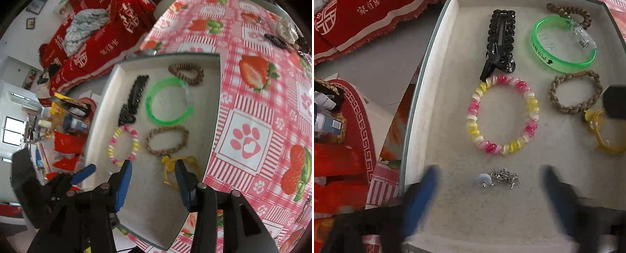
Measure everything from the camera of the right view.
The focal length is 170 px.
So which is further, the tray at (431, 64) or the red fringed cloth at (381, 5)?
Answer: the red fringed cloth
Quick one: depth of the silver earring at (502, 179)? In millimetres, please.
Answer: 140 mm
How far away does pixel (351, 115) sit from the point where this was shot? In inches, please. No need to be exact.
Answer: 18 in
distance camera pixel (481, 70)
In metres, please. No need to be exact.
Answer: 0.17 m
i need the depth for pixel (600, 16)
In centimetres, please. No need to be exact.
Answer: 15 cm
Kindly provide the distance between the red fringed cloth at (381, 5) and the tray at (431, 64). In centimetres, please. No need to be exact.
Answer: 95 cm
